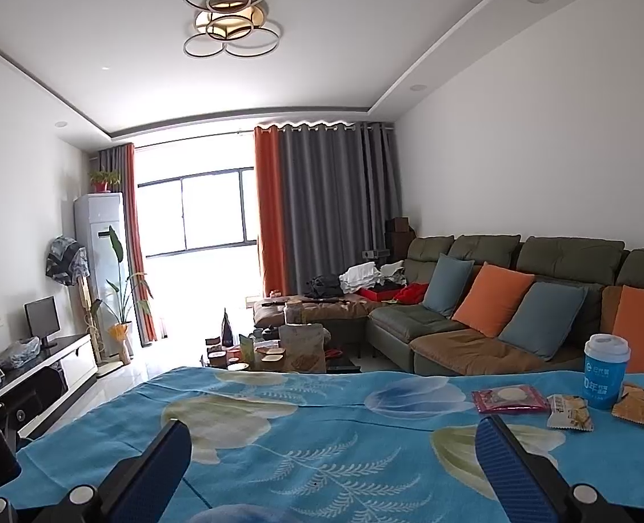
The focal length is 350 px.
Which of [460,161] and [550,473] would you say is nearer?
[550,473]

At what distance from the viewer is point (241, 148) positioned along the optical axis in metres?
3.896

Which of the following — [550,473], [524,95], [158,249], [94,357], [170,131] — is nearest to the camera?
[550,473]

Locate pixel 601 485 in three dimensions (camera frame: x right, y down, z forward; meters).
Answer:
(0.216, 0.158, 0.162)

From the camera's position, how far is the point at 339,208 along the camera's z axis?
12.757ft

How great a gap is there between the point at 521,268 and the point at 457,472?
1836 millimetres

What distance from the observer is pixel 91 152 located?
3.323 m

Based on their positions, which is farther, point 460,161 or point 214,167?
point 214,167

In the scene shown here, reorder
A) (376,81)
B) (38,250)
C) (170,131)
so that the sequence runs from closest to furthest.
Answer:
1. (38,250)
2. (376,81)
3. (170,131)

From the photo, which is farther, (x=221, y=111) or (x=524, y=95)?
(x=221, y=111)

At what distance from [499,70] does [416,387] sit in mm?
2528

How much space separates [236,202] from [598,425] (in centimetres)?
403.0

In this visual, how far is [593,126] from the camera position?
4.369ft

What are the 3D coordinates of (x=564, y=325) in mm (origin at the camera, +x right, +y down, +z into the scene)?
(1019, 225, 1207)

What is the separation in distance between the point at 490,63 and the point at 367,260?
2.351 m

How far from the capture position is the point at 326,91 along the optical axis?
10.410ft

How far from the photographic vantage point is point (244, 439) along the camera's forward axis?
0.310 metres

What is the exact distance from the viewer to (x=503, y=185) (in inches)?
85.65

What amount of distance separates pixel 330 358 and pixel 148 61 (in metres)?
2.386

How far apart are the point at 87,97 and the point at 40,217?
1.092m

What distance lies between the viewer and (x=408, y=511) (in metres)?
0.192

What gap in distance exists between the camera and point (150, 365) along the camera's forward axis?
9.193ft

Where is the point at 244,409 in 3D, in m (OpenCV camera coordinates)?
(-0.092, 0.170, 0.378)
